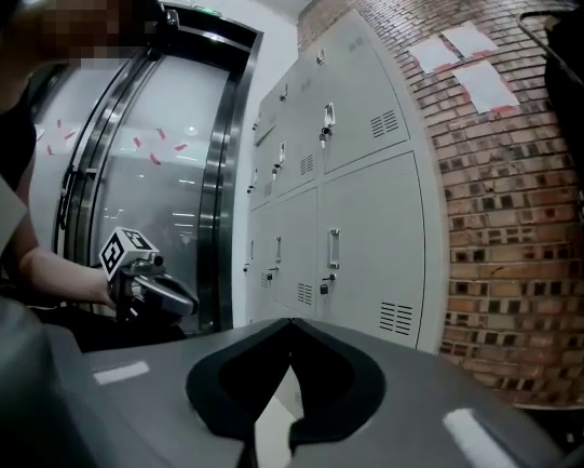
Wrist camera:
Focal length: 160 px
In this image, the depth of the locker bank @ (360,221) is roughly 15 in.
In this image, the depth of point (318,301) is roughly 18 in.
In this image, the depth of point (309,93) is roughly 23 in.
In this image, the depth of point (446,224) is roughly 9 in.
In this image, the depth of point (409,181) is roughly 11 in.
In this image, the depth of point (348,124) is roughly 17 in.
